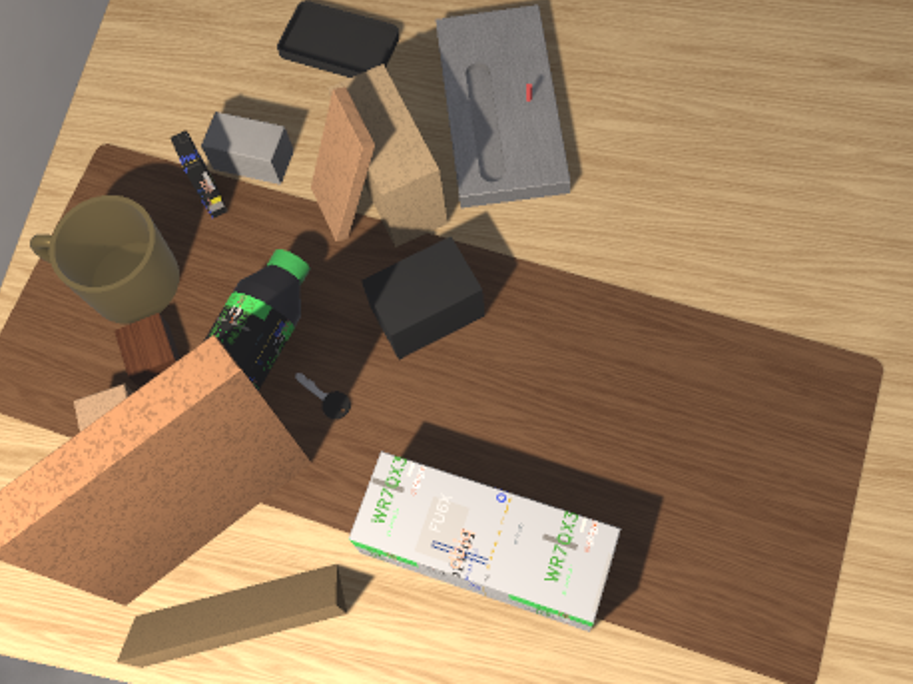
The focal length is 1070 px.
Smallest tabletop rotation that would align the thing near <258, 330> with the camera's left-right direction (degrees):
64
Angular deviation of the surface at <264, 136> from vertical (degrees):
90
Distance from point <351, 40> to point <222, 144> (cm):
15.8
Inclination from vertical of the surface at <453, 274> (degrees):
90
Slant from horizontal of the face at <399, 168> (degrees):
0
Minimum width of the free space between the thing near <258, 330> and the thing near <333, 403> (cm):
1.9
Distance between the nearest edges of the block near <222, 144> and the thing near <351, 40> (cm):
8.1
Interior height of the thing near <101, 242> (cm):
6.7
